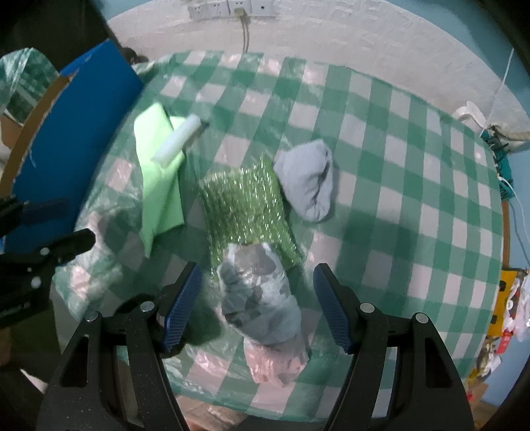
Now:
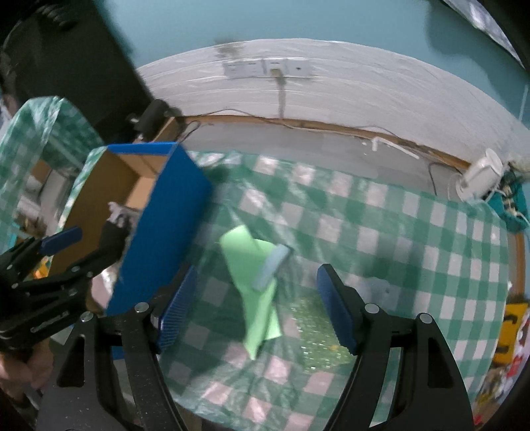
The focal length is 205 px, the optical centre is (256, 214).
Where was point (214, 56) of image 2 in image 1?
[180, 1]
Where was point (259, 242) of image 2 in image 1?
[171, 119]
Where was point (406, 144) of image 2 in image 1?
hidden
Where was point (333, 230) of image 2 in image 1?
[258, 105]
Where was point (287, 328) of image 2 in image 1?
[192, 215]
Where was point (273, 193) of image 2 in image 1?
[197, 77]
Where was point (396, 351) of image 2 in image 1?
[358, 269]
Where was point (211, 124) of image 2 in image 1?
hidden
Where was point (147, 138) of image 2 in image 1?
hidden
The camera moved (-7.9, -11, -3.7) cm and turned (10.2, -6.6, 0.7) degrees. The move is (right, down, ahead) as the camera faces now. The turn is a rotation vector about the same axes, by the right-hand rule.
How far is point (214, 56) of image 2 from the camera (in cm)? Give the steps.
In image 1: (180, 1)
Lens distortion: too large to triangulate
Depth by eye ~ 60.8 cm
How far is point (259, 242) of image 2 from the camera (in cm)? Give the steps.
In image 1: (171, 119)
Lens distortion: too large to triangulate
Depth by eye ~ 27.5 cm
